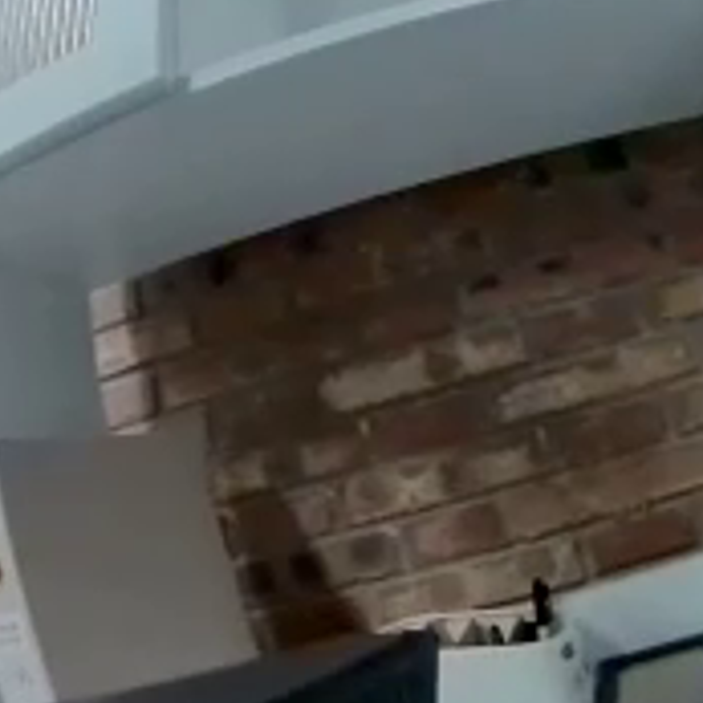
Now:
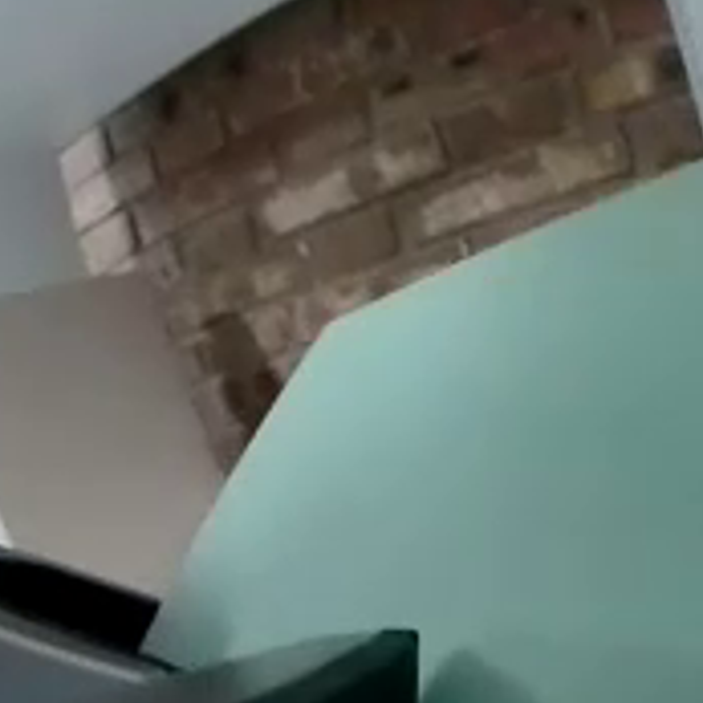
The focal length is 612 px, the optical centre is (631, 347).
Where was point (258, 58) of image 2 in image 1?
[335, 240]
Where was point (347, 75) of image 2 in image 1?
[432, 267]
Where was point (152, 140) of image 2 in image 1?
[195, 301]
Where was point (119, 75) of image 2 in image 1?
[207, 227]
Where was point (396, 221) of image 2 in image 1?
[472, 407]
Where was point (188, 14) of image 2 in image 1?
[311, 183]
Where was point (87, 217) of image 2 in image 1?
[105, 368]
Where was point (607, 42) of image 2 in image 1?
[675, 262]
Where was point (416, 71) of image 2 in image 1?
[503, 271]
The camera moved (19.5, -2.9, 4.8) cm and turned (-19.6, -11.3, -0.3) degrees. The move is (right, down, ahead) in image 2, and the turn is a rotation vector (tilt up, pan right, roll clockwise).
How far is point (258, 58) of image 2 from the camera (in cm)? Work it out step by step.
Same point in image 1: (335, 240)
Lens distortion: too large to triangulate
Depth by eye ≈ 55.8 cm
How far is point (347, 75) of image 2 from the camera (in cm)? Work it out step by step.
Same point in image 1: (432, 267)
Lens distortion: too large to triangulate
Depth by eye ≈ 55.3 cm
